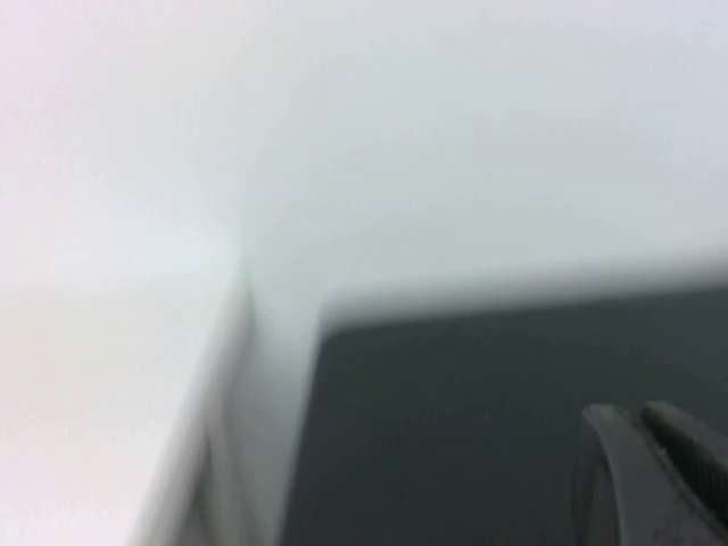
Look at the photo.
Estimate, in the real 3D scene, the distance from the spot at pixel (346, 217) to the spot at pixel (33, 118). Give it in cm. Around 31.3 cm.
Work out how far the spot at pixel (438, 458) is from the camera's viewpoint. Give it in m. 0.498 m or so.
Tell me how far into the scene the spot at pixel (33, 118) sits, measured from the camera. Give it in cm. I'd say 66.8 cm.
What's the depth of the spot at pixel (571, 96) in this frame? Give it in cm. The depth is 63.7 cm.
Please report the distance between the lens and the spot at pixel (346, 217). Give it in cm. It's roughly 70.2 cm from the lens.
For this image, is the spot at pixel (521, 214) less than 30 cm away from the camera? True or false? false
